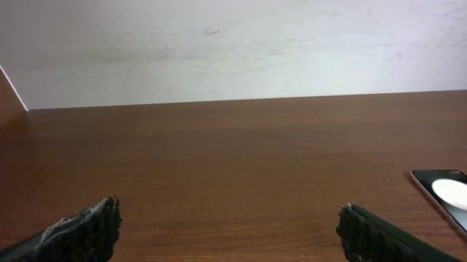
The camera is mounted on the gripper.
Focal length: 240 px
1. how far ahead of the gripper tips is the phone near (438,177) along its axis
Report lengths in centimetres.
Estimated 20.3 cm.
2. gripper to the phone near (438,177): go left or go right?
Right, as far as I can tell.
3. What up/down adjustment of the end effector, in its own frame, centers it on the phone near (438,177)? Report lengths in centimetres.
It's 13.5 cm down in the gripper's frame.
